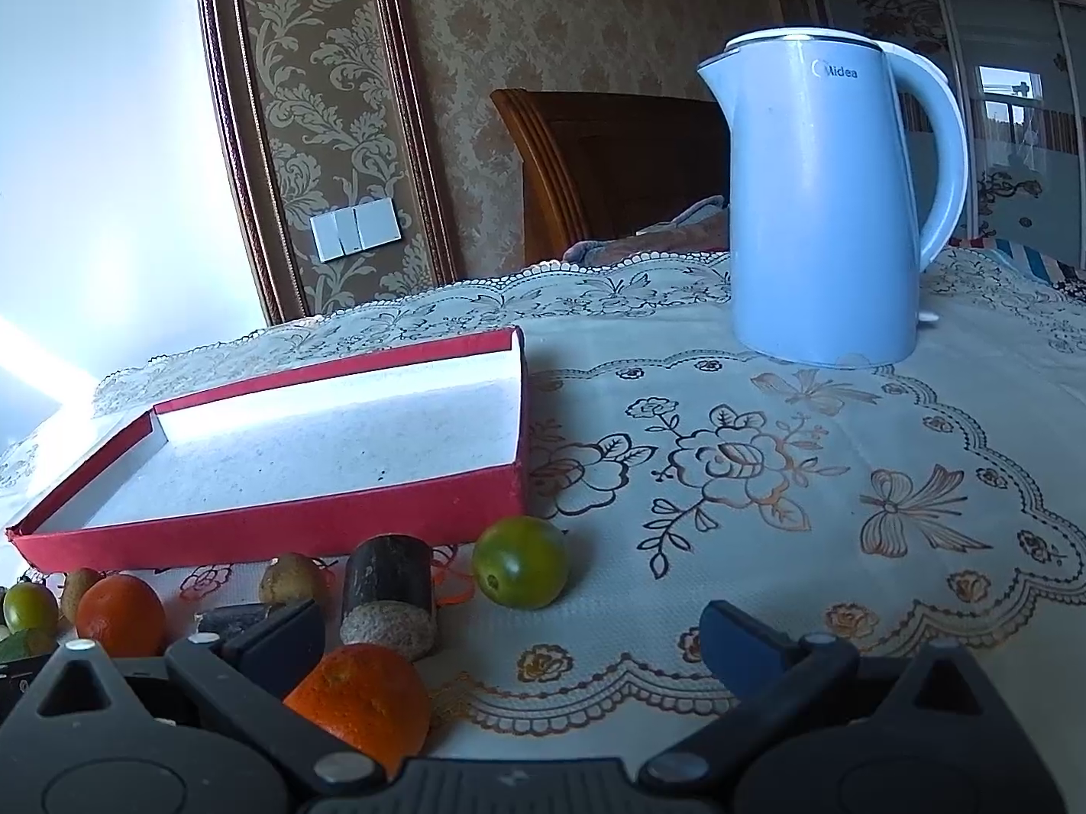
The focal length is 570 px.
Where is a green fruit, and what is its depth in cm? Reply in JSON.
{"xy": [518, 562], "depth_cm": 19.2}
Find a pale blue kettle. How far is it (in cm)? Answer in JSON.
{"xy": [827, 245], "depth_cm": 31.5}
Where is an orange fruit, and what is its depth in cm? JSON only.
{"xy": [118, 614], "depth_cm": 19.2}
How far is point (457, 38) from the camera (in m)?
1.06
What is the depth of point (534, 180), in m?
1.21
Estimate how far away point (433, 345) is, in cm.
39.6
